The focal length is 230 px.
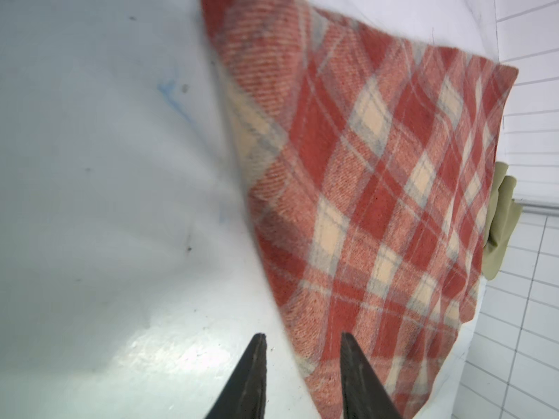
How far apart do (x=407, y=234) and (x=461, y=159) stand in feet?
0.428

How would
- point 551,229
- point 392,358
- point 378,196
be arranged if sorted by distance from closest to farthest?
point 378,196, point 392,358, point 551,229

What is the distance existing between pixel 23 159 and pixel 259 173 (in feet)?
0.252

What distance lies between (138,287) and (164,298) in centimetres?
1.1

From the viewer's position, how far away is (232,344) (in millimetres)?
130

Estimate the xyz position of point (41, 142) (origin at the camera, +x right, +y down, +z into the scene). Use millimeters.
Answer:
(-70, -18, 76)

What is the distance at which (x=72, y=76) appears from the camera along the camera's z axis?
0.077m

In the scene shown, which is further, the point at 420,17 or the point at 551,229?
the point at 551,229

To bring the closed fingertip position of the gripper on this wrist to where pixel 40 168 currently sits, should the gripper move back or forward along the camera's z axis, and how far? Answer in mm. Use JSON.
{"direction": "back", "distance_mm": 17}

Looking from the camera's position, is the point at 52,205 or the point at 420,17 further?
the point at 420,17

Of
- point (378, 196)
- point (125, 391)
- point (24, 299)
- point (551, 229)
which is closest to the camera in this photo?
point (24, 299)

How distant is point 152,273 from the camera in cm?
10.0

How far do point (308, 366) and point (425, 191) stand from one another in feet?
0.605

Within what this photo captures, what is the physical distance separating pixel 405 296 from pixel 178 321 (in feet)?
0.748

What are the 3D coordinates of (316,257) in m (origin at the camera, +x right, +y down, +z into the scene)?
(0.024, 0.029, 0.149)

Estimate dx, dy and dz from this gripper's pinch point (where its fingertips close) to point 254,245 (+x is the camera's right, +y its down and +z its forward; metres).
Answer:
(-0.020, -0.033, 0.034)

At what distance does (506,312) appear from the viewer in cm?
60.9

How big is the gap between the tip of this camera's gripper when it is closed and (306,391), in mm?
117

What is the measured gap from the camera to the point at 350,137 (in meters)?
0.153

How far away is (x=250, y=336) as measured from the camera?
13.6 cm

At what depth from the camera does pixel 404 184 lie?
20.3 cm

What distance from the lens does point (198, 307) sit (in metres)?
0.114

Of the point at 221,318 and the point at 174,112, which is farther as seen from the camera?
the point at 221,318

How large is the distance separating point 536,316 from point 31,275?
0.934 metres

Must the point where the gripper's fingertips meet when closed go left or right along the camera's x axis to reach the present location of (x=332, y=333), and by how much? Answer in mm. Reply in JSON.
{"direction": "right", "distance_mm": 33}

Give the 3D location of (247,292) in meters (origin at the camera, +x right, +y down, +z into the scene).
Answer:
(-0.017, 0.042, 0.130)

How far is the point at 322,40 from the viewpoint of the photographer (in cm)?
12.4
